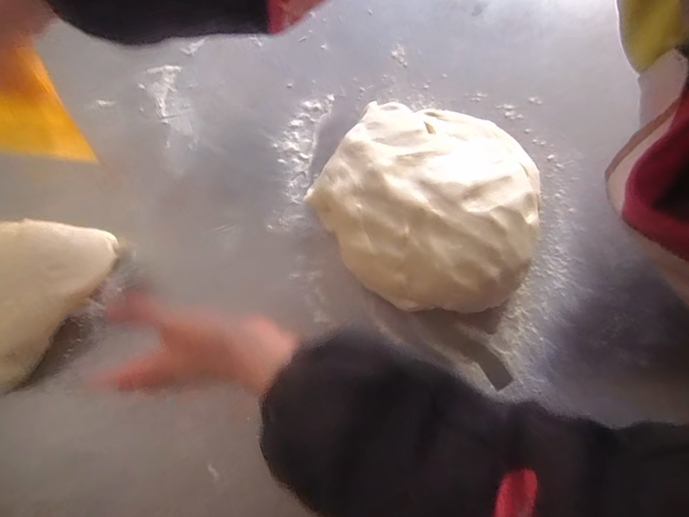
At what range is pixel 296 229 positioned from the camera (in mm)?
384

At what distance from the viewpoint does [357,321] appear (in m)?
0.359

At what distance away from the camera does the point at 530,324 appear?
0.353 m

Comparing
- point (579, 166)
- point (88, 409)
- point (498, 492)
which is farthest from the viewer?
point (579, 166)

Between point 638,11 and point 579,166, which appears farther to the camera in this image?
point 579,166

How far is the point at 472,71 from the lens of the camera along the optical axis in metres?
0.421

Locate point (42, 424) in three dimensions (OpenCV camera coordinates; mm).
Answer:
(-274, 150, 348)

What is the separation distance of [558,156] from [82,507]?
1.802 feet

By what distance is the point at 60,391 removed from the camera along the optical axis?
0.352 metres

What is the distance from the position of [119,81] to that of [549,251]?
0.483 meters

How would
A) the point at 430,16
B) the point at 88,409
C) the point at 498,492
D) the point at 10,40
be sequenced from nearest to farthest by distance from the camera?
1. the point at 498,492
2. the point at 10,40
3. the point at 88,409
4. the point at 430,16

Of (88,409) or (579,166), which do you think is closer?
(88,409)

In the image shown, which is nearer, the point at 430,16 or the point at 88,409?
the point at 88,409

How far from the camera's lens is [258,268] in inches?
14.94

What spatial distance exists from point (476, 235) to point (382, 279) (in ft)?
0.287

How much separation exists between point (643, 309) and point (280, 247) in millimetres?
352

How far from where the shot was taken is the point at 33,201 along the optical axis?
0.394m

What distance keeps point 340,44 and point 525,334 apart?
362 mm

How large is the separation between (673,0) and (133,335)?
44.2 cm

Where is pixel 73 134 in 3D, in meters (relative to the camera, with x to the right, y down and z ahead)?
(-0.251, -0.115, 0.356)

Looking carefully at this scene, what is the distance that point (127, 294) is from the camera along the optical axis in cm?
37.0

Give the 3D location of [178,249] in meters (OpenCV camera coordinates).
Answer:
(-0.166, -0.009, 0.383)

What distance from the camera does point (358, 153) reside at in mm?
346
